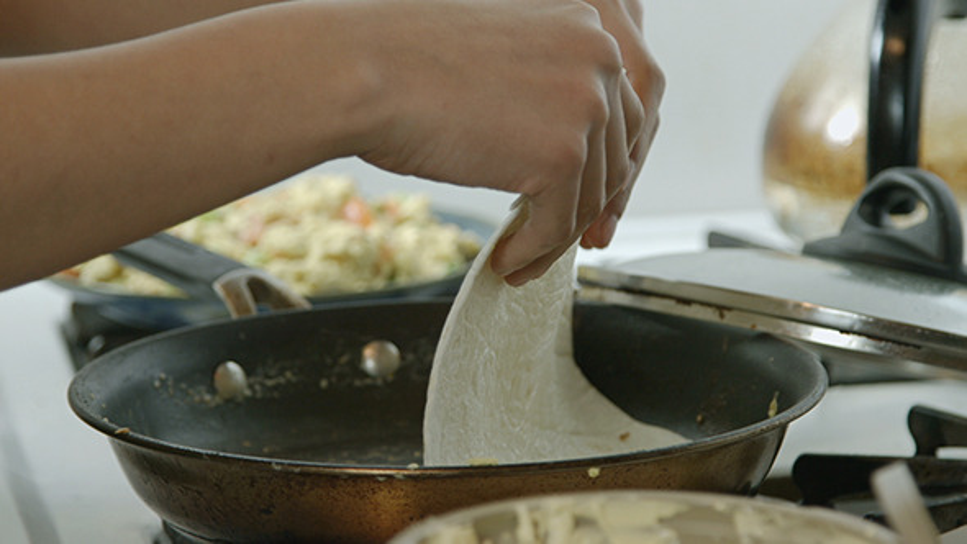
Q: Not the length, the width: how wide is the pan handle at 208,274 in m?
A: 0.021
Q: I'd like the real length of the pan rim at 363,467, please. Measure in m.
A: 0.232
Q: Need to know how long the skillet interior at 390,412 is before moving on. Measure in m.
A: 0.297
